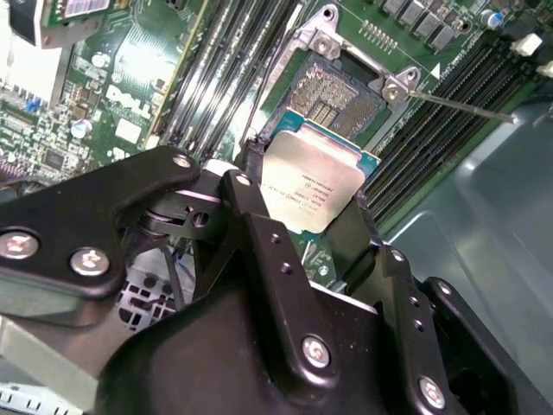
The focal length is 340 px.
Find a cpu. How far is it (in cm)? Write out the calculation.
Location: (315, 185)
Endpoints: (265, 154), (347, 202)
Size in pixels = sqrt((347 - 265)^2 + (202 - 154)^2) = 95 px
Real size ≈ 4.2 cm
Depth = focal length * real size / size in pixels = 340 * 4.2 / 95 = 15.0 cm
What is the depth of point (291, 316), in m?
0.07
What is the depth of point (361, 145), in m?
0.21
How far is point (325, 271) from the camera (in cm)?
27.2
